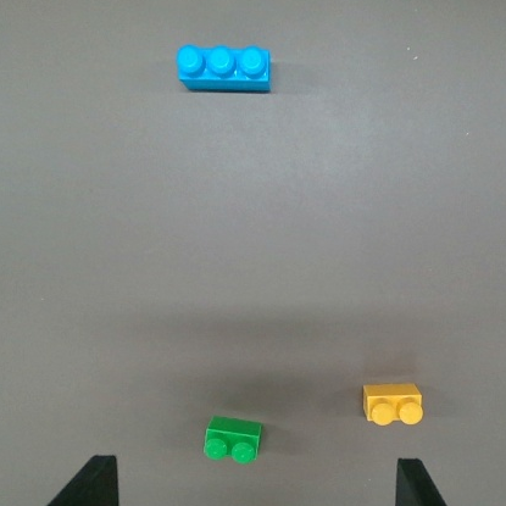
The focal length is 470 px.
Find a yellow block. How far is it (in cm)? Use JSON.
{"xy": [394, 402], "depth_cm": 53.9}
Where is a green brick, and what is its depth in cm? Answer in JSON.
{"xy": [233, 439], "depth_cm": 54.7}
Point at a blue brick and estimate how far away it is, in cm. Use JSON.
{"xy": [222, 67], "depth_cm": 47.5}
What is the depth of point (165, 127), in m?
0.531
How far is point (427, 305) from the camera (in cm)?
56.0
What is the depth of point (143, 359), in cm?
57.5
